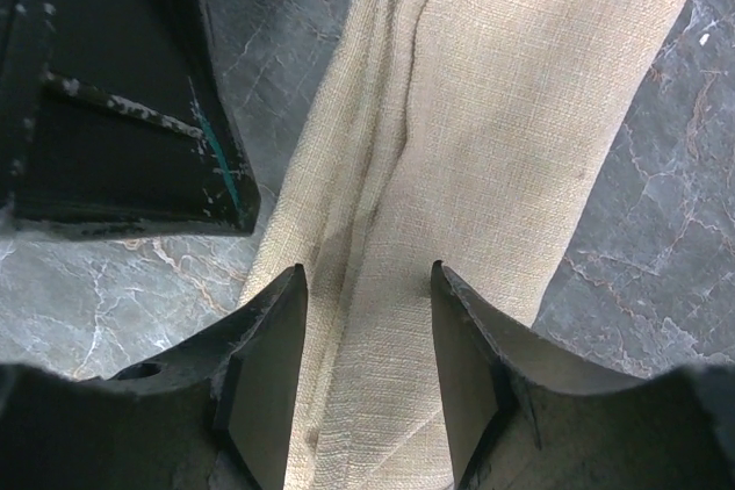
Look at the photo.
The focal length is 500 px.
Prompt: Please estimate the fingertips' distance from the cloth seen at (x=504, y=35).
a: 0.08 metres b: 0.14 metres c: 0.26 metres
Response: a: 0.08 metres

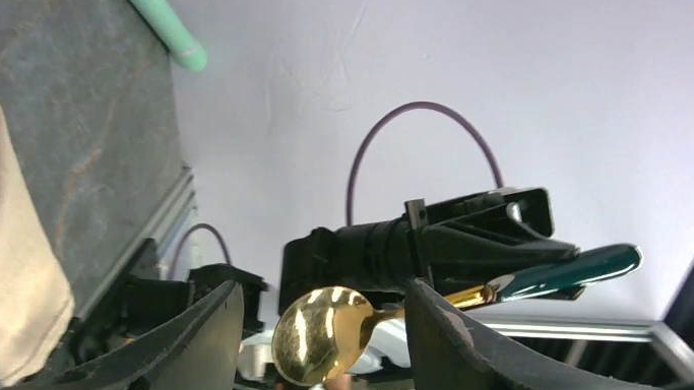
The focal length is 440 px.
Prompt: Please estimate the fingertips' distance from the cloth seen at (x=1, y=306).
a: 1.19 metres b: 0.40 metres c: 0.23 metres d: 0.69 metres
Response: c: 0.23 metres

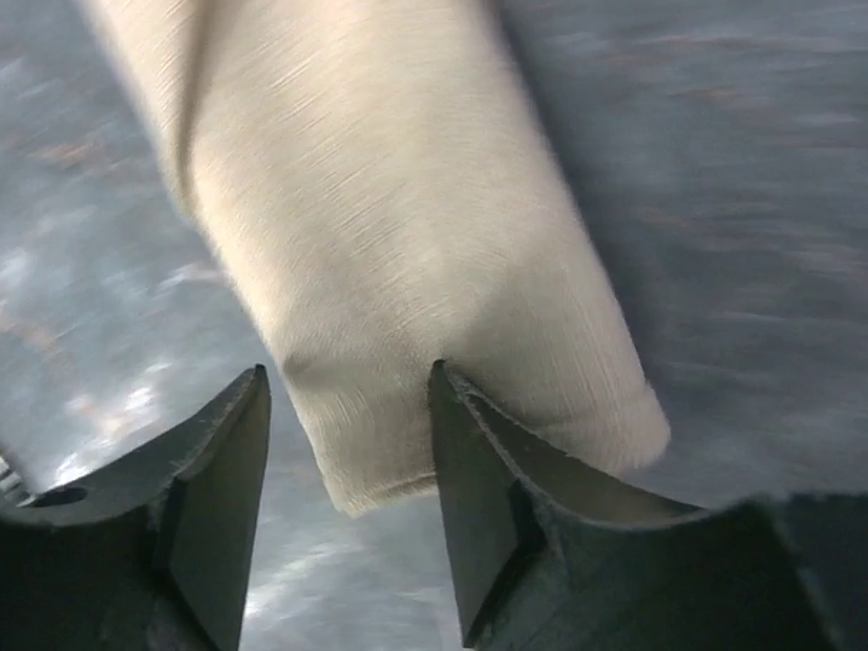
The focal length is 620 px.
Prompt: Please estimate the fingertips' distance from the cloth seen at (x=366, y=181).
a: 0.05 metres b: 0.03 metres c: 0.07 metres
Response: a: 0.05 metres

